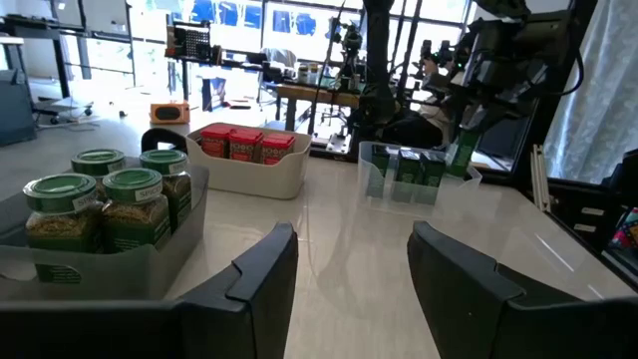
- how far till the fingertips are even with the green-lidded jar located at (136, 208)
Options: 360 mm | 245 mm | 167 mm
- 167 mm
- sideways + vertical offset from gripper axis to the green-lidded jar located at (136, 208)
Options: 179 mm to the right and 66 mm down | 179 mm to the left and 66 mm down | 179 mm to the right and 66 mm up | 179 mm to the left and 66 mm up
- 179 mm to the left and 66 mm down
